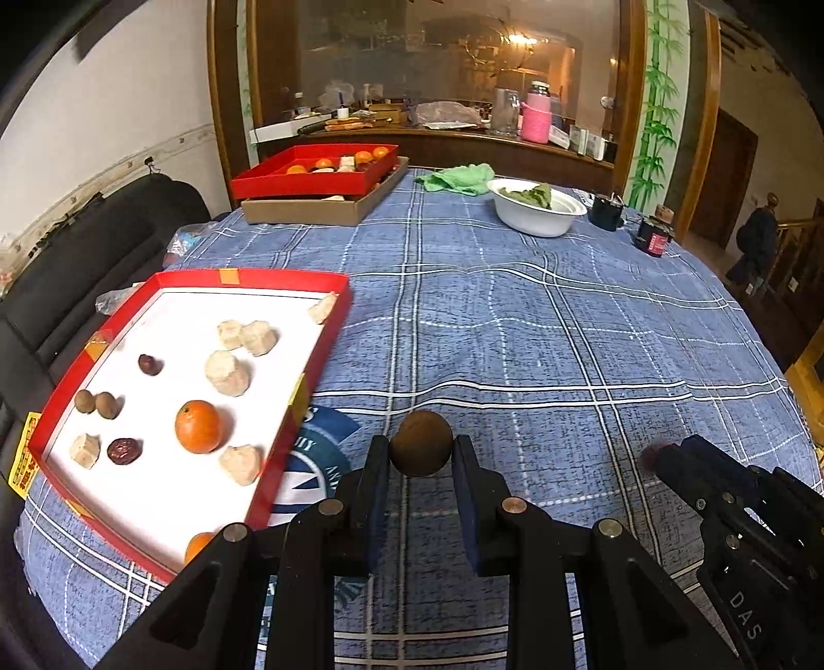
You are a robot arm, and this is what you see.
Which side of centre would the orange at column 199, row 425 appear on in a copy of this photo wrongly mirrored left-to-right twice, left or right?
Left
A time-of-flight sensor at the camera times light round trips. Which gives the shorter round trip: the round printed emblem or the round brown fruit at column 421, row 449?
The round brown fruit
Which half of the picture would contain the orange at column 199, row 425, left or right, after a flip that keeps the left and right edges where they are?
Left
